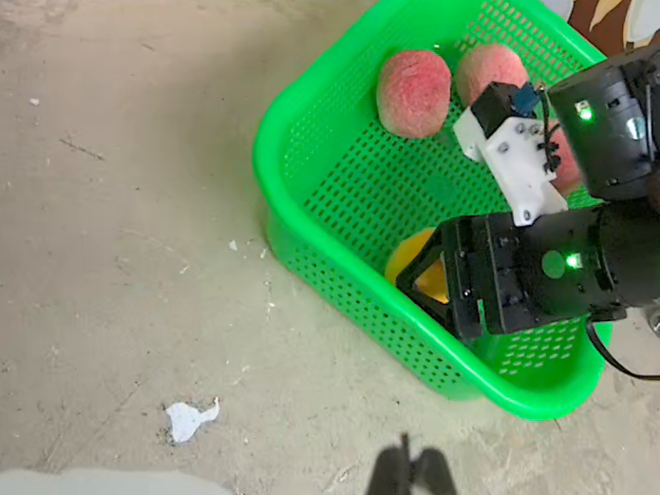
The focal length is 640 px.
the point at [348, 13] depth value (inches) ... 25
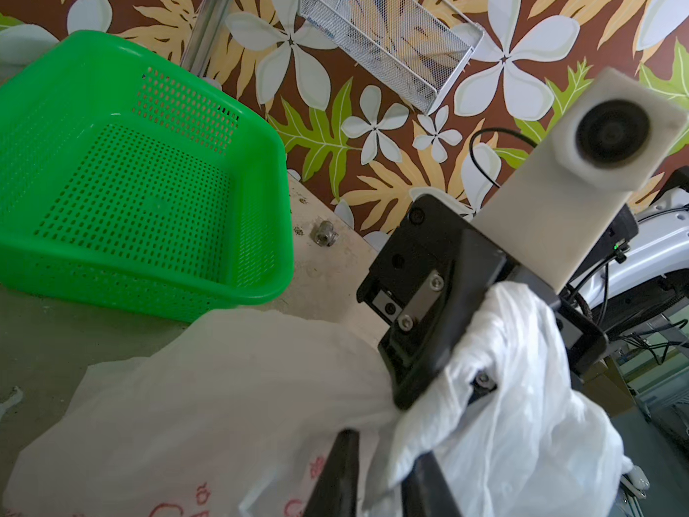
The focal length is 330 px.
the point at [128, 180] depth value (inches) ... 18
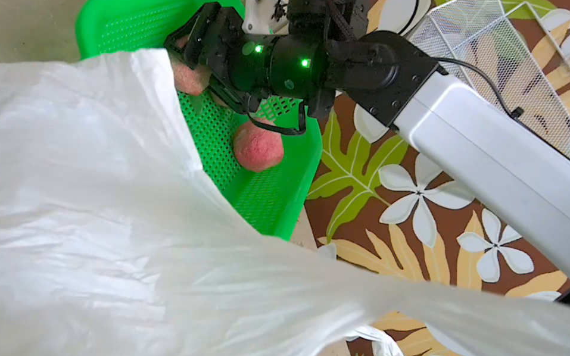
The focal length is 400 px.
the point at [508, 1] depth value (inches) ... 26
